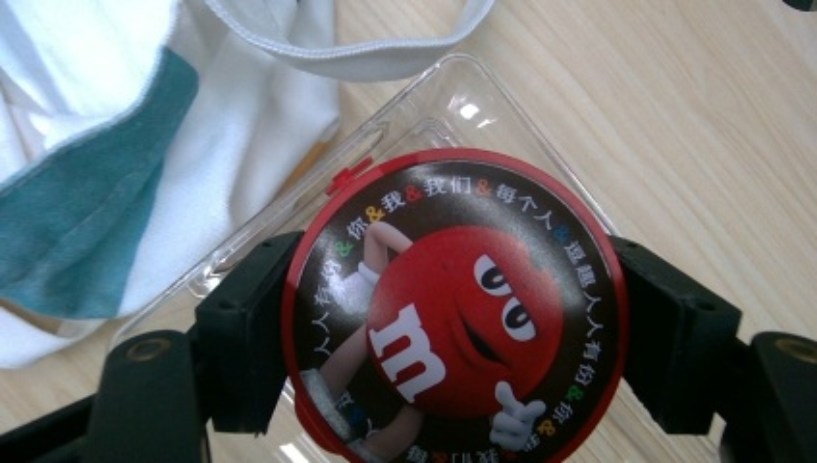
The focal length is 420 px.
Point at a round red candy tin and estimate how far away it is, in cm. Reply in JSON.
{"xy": [455, 298], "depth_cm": 7.5}
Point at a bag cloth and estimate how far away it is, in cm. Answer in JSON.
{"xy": [168, 110], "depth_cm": 12.6}
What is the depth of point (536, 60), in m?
0.225
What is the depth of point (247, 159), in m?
0.157
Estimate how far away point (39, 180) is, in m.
0.110
